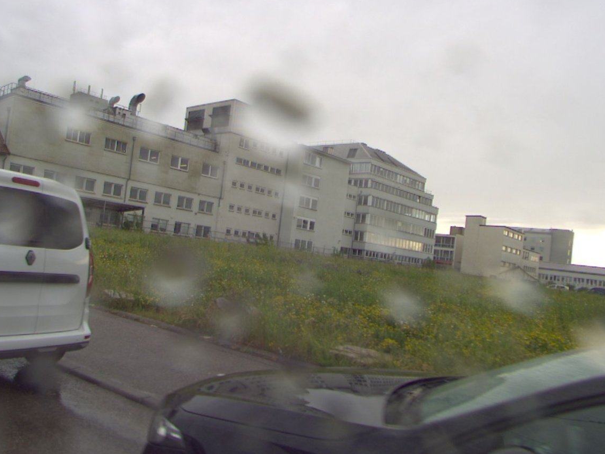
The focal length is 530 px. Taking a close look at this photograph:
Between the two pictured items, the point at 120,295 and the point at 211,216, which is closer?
the point at 120,295

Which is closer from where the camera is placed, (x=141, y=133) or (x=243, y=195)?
(x=141, y=133)

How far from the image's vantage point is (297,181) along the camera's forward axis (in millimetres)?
79898

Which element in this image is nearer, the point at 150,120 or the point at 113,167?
the point at 113,167

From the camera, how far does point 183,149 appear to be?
218 feet

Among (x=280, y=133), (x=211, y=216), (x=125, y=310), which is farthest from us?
(x=280, y=133)

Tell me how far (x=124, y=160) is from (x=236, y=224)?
64.2 ft

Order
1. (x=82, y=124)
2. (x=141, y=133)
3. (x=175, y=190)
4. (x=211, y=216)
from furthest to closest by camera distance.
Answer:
(x=211, y=216), (x=175, y=190), (x=141, y=133), (x=82, y=124)

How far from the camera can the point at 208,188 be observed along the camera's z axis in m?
69.8

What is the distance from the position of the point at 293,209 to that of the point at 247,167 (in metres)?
9.85

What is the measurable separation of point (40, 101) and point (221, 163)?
80.8ft

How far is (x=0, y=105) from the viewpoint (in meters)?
52.9

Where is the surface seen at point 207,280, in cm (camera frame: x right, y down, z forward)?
(-207, 111, 1118)

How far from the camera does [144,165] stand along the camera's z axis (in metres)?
62.1

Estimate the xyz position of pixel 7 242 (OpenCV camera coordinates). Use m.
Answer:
(-2.35, 0.12, 3.98)

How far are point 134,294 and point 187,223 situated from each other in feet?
197

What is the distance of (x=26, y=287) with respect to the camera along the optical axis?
412 centimetres

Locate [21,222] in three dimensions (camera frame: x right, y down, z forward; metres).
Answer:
(-2.27, -0.04, 4.04)

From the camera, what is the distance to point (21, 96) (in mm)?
52387

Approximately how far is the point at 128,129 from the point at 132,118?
13.1 ft

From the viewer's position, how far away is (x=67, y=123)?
54.6 m

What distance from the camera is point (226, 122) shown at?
73.4 m

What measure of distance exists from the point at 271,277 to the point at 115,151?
50211mm
